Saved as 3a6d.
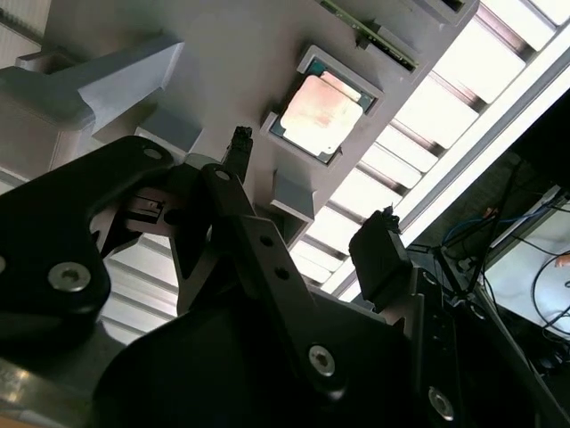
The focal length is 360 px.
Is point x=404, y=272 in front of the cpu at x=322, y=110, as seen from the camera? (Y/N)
Y
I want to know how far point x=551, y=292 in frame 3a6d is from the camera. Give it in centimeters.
130.6 cm
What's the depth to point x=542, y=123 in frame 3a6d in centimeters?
105.8 cm
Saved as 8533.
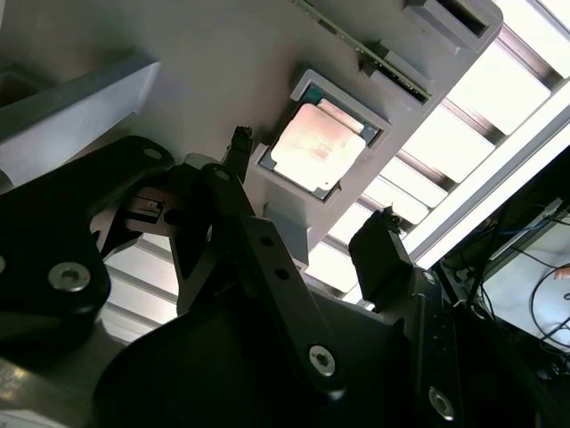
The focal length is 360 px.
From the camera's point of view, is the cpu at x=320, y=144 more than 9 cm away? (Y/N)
Y
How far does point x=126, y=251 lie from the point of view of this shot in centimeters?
26.8 cm
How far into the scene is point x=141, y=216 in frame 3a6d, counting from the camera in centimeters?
9.8 cm
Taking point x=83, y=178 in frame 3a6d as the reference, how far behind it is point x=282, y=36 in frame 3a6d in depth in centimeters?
13.3 cm
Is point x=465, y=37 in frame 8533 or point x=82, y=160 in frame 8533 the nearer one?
point x=82, y=160 in frame 8533
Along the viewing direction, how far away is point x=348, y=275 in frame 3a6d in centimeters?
33.2 cm
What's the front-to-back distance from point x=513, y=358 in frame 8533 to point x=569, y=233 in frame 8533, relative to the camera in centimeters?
101.1 cm
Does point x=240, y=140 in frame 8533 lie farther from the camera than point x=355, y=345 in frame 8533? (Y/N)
Y
